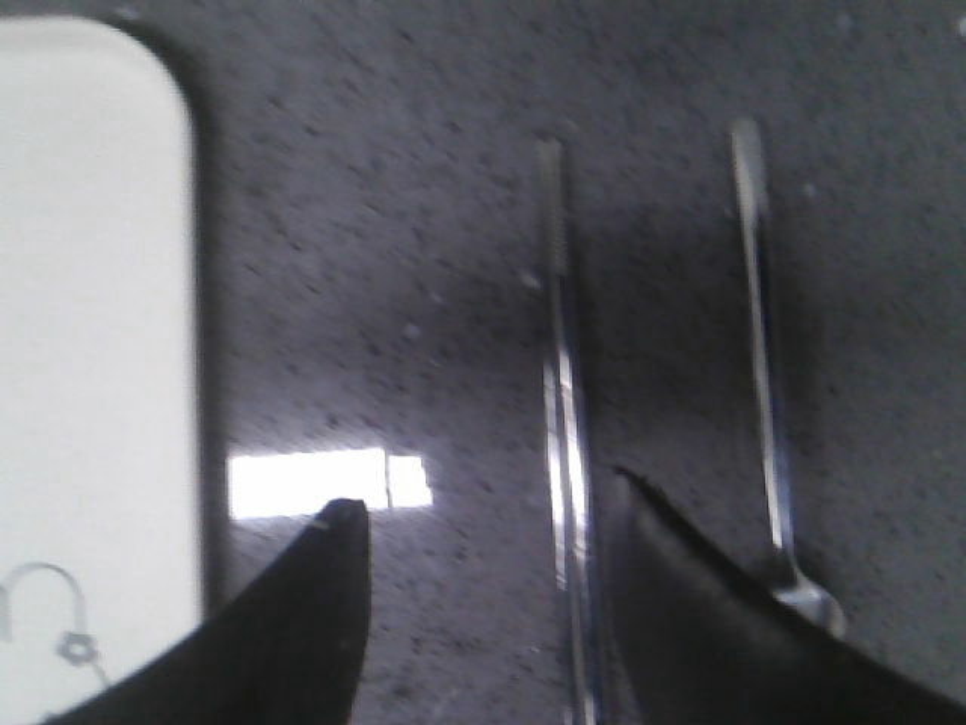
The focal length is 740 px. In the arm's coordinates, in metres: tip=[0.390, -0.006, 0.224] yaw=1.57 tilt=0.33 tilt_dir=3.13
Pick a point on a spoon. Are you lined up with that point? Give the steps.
Spoon: at (793, 588)
Spot straight below the gripper: (492, 442)
Offset right in the picture ≈ 0.091 m
Offset up in the picture ≈ -0.048 m
Picture right, in the arm's axes = (cos(yaw), sin(yaw)) = (cos(1.57), sin(1.57)) = (0.001, 1.000)
Picture up, in the arm's axes = (-sin(yaw), cos(yaw)) = (-1.000, 0.001)
Move = offset right × picture right + offset up × picture up = 0.091 × (0.001, 1.000) + (-0.048) × (-1.000, 0.001) = (0.048, 0.091) m
Target = tip + move = (0.390, -0.006) + (0.048, 0.091) = (0.438, 0.085) m
Distance to move = √(0.048² + 0.091²) = 0.103 m
Lined up (within 0.02 m)? 0.103 ≥ 0.02, so no
